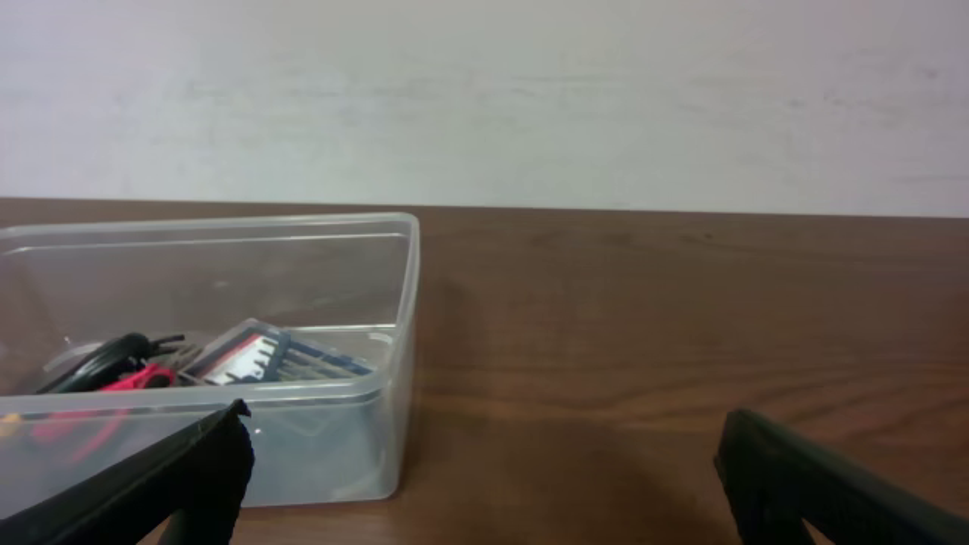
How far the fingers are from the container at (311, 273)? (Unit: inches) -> 12.7 in
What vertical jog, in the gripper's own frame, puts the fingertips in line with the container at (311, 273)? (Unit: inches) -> 3.6 in down
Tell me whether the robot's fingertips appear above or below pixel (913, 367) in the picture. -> below
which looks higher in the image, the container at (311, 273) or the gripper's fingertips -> the container at (311, 273)
